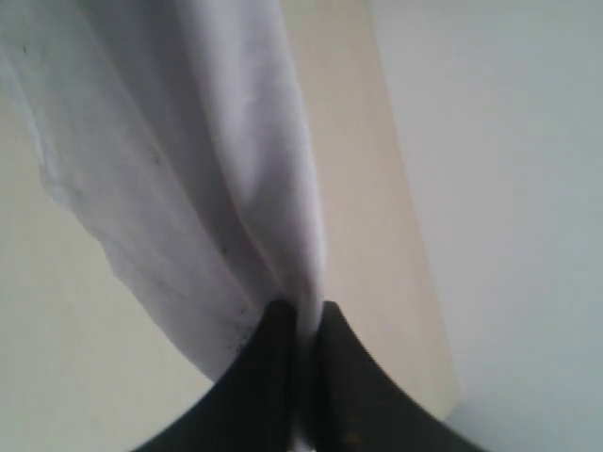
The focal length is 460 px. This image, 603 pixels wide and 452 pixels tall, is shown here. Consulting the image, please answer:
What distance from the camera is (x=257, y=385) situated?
0.08 m

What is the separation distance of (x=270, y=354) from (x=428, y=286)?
1.871 ft

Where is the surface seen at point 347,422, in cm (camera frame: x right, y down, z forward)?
(0.7, 3.1, 6.8)

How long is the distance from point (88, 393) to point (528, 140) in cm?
44.9

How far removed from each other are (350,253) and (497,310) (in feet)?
0.61

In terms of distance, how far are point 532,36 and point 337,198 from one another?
250 mm

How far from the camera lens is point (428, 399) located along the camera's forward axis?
63.7 centimetres

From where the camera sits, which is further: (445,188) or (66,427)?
(445,188)

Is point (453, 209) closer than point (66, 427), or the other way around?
point (66, 427)

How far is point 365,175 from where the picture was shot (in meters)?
0.57

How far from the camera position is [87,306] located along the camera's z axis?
1.207ft

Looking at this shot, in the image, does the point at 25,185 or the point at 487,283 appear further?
the point at 487,283

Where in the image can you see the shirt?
(226, 151)

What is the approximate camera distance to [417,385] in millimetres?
624

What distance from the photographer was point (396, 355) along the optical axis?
1.965 feet

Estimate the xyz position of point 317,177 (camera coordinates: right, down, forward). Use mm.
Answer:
(19, -32, 511)

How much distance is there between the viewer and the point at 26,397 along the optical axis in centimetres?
34.2

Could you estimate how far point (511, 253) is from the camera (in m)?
0.51
